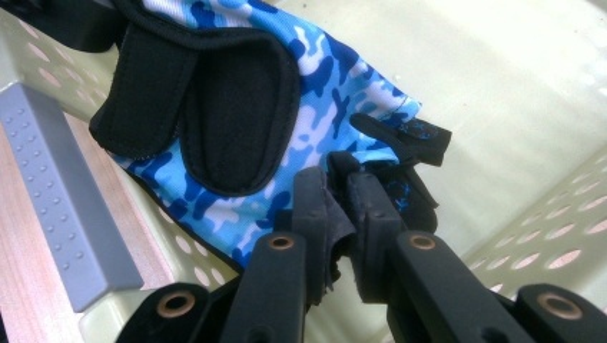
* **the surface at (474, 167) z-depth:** 0.16m
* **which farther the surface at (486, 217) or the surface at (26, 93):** the surface at (486, 217)
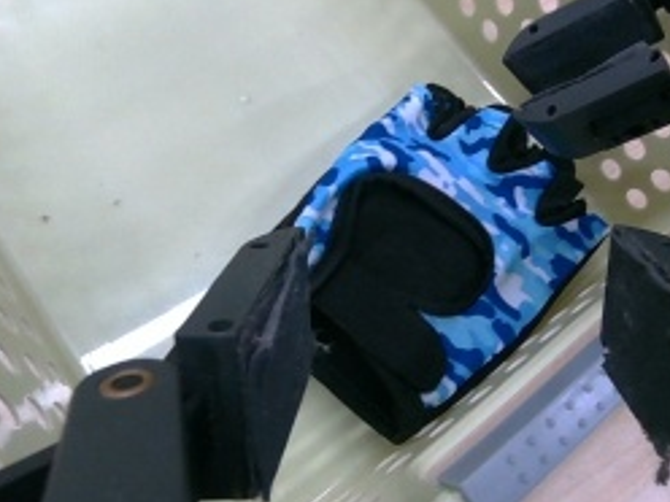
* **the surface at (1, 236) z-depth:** 0.21m
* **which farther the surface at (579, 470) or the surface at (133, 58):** the surface at (133, 58)
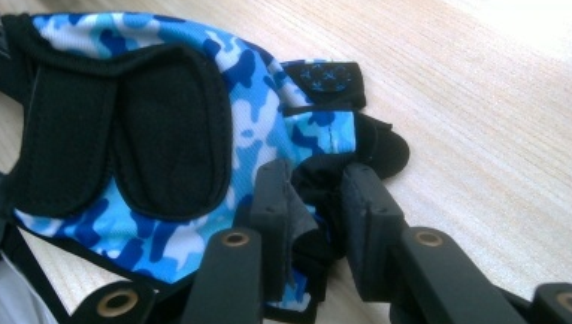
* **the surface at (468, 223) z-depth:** 0.11m
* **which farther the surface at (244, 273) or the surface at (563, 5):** the surface at (563, 5)
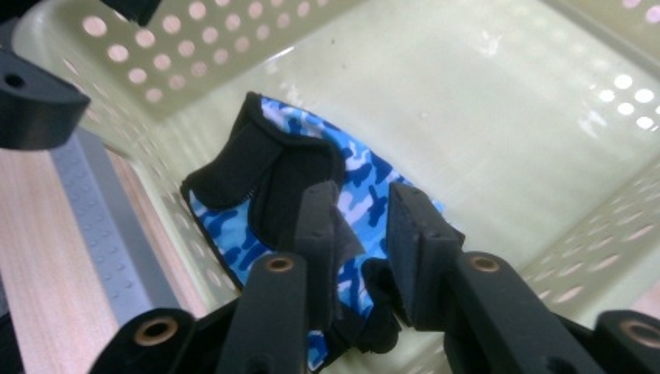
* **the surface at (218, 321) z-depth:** 0.06m
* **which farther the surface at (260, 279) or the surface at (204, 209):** the surface at (204, 209)
